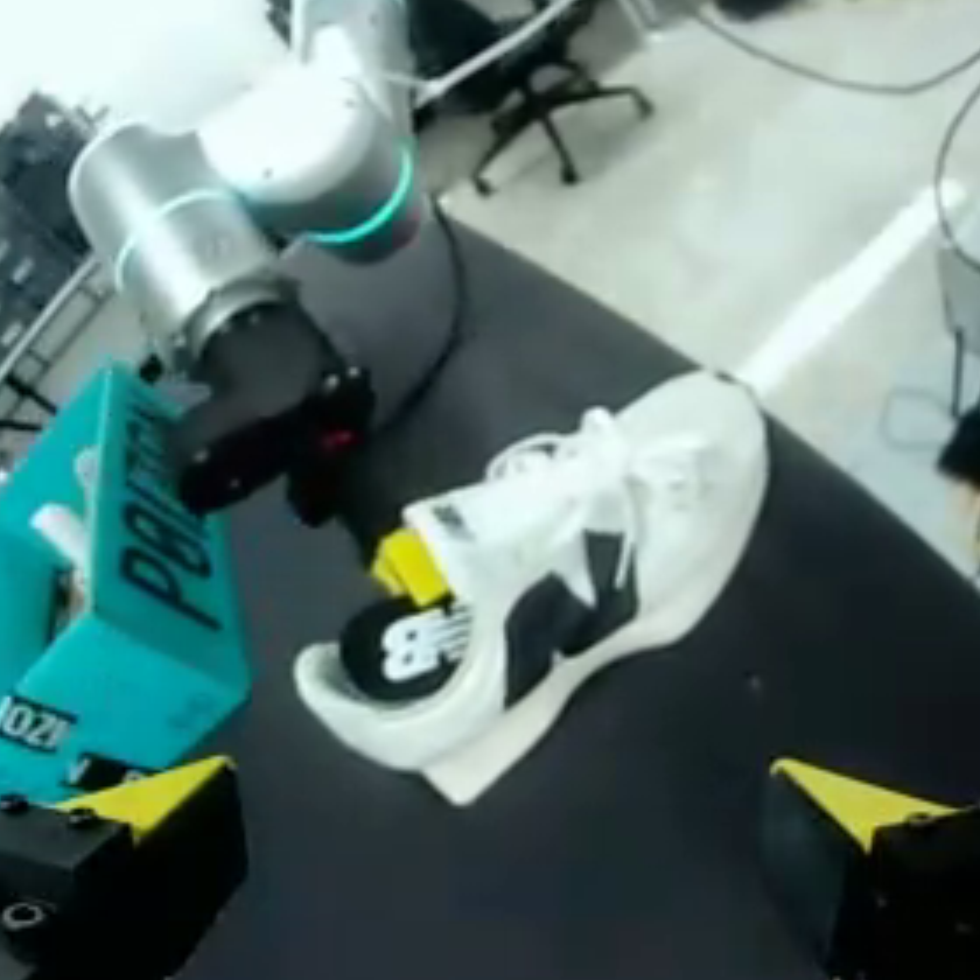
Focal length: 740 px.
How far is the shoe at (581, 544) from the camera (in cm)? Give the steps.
Physical size: about 28.0 cm
Edge pixels: (338, 734), (758, 408)
Apparent size = sqrt((758 - 338)^2 + (734 - 408)^2) = 532 px
Distance = focal length * physical size / apparent size = 740 * 28.0 / 532 = 38.9 cm
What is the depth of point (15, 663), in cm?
65.8
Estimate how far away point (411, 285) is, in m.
0.753
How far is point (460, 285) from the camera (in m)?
0.699
